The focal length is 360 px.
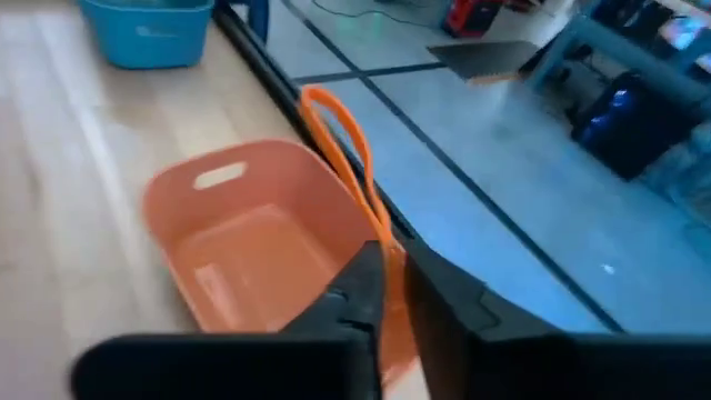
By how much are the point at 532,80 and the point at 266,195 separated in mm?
2642

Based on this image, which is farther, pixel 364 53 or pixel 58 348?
pixel 364 53

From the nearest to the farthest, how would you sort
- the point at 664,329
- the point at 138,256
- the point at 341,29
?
the point at 138,256, the point at 664,329, the point at 341,29

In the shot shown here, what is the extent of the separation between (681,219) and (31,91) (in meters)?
2.745

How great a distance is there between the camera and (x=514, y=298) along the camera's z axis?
53.56 inches

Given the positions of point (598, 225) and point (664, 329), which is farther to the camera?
point (598, 225)

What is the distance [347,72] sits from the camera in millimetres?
2015

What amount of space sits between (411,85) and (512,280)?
49.04 inches

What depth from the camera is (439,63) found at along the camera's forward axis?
7.779 ft

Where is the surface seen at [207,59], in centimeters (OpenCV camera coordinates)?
(-14.8, -14.0, 36.2)

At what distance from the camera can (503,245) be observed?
1.518m

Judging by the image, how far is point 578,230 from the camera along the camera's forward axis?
67.38 inches

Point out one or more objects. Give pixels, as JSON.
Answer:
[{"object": "orange rubber band", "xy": [347, 156]}]

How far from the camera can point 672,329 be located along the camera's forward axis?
146.7 centimetres

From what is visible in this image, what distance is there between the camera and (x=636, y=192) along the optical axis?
2077 millimetres

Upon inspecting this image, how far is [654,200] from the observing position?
81.95 inches

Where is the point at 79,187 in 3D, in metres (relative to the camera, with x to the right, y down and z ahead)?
(-0.182, -0.008, 0.237)

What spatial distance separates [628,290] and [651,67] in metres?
1.202
